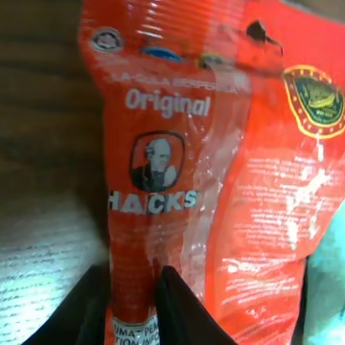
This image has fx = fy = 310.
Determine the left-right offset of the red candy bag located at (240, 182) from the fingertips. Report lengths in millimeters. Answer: Maybe 41 millimeters to the right.
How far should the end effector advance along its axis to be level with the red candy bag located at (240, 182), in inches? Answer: 1.1 inches in the pointing direction.
